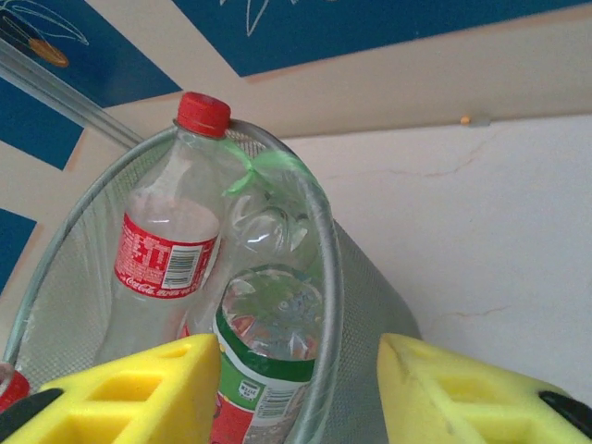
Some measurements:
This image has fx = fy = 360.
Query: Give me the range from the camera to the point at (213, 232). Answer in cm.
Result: 23.6
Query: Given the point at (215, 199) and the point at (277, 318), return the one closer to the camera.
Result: point at (277, 318)
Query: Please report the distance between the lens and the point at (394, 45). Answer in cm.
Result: 39.1
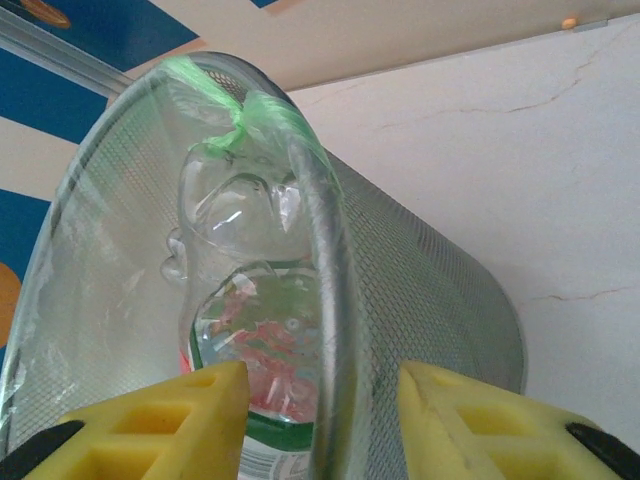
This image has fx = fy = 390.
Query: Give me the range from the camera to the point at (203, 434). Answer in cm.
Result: 6.2
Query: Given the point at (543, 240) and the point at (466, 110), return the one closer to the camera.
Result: point at (543, 240)
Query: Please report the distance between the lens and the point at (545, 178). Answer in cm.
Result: 32.9
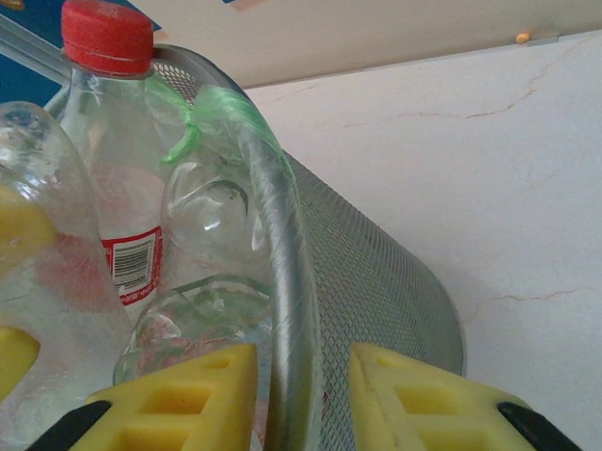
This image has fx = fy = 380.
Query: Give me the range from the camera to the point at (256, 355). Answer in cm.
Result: 9.3
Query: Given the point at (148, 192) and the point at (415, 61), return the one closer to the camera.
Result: point at (148, 192)
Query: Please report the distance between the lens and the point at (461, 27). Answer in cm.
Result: 37.1
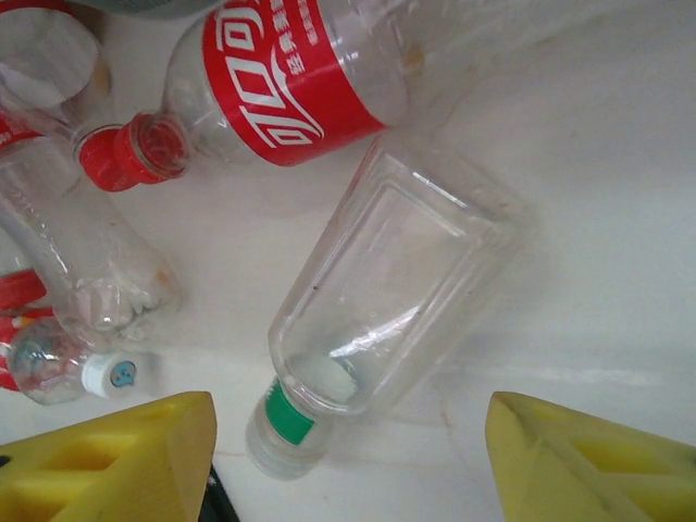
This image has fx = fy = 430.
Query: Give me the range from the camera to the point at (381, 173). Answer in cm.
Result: 12.4
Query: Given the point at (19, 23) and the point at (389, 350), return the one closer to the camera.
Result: point at (389, 350)
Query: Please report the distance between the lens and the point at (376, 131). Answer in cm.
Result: 14.9
